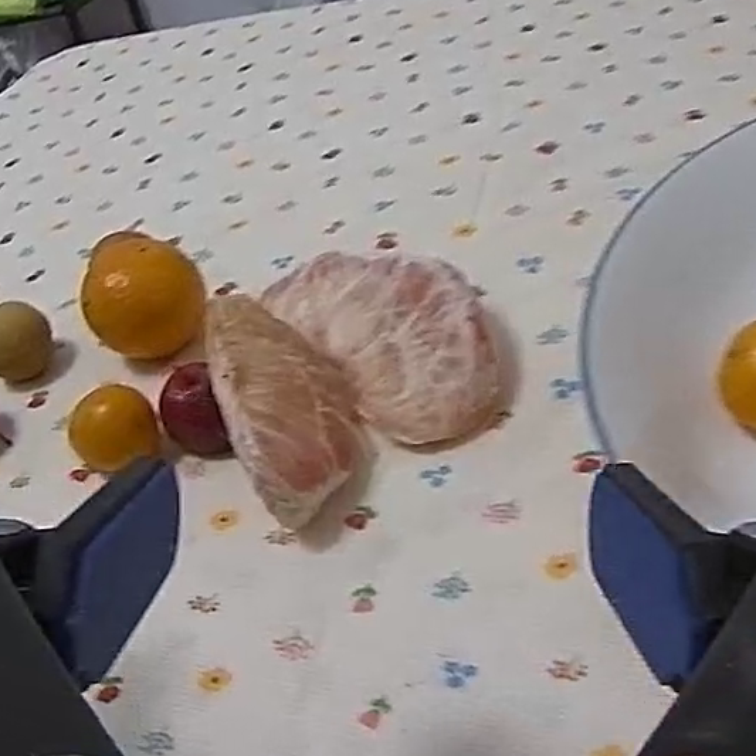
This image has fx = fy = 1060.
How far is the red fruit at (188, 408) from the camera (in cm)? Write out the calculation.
Physical size ≈ 2.5 cm
Endpoints: (176, 367), (202, 454)
Apparent size = √((202 - 176)² + (454 - 367)²) = 91 px
Depth = focal length × physical size / apparent size = 1060 × 2.5 / 91 = 29.1 cm
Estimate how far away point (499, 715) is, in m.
0.20
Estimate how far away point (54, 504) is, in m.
0.28
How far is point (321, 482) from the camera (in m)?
0.25
